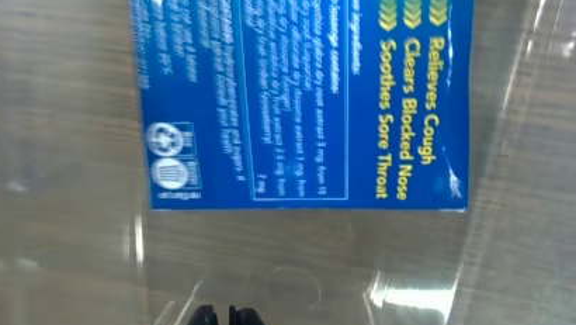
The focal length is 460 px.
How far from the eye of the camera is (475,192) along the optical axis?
15.4 cm

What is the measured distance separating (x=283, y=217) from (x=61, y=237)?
8.5 centimetres

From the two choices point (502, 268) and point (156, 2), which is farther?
point (502, 268)

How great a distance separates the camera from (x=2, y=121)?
0.151 metres

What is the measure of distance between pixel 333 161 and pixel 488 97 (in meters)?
0.062

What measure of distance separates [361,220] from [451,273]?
0.120 feet

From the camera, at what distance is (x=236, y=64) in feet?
0.338

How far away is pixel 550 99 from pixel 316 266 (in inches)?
3.54

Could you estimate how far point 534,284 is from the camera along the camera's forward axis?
0.164m

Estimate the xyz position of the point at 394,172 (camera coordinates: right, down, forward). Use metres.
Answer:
(0.025, 0.002, 0.114)

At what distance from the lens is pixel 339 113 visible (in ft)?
0.351

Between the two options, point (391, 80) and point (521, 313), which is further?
point (521, 313)

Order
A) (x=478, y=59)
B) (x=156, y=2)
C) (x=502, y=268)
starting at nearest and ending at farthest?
1. (x=156, y=2)
2. (x=478, y=59)
3. (x=502, y=268)

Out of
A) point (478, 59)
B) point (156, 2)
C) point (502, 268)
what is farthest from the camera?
point (502, 268)

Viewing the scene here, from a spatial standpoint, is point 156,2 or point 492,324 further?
point 492,324

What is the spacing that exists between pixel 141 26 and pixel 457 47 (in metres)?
0.071

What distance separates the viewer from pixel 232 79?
0.104m

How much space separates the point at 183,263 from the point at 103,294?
0.121ft

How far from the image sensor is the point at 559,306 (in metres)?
0.167

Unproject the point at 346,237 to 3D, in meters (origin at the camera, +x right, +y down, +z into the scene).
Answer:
(0.019, 0.026, 0.161)

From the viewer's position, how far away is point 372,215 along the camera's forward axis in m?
0.158

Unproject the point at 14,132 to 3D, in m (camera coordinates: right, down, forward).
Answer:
(-0.098, -0.011, 0.152)

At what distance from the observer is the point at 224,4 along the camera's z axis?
3.91 inches
